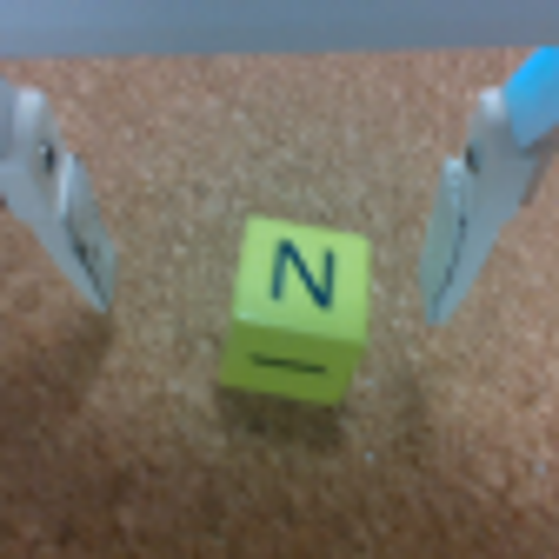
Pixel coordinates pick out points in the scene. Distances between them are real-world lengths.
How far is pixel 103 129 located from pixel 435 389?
14.2cm

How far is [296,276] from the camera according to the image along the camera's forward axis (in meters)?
0.170

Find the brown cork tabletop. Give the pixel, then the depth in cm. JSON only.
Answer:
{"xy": [136, 435], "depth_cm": 18.2}

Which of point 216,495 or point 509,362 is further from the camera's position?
point 509,362

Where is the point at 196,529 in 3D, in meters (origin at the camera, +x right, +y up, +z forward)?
(-0.022, -0.061, 0.171)

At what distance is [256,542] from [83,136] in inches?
5.76

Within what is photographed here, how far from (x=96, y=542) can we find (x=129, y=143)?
134 millimetres

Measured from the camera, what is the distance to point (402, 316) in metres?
0.221

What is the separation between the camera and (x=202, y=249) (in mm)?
222

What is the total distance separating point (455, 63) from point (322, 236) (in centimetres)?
16.7

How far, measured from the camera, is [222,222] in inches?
9.03

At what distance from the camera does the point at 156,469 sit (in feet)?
0.585

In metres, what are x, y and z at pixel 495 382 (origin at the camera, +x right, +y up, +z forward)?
(0.063, -0.031, 0.212)

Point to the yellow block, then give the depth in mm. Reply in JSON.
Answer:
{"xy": [296, 316], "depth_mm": 166}

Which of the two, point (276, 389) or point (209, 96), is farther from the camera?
point (209, 96)

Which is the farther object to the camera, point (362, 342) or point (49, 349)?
point (49, 349)

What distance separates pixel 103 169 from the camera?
0.766 feet

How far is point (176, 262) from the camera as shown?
0.217 meters

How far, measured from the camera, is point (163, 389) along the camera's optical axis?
0.191 meters
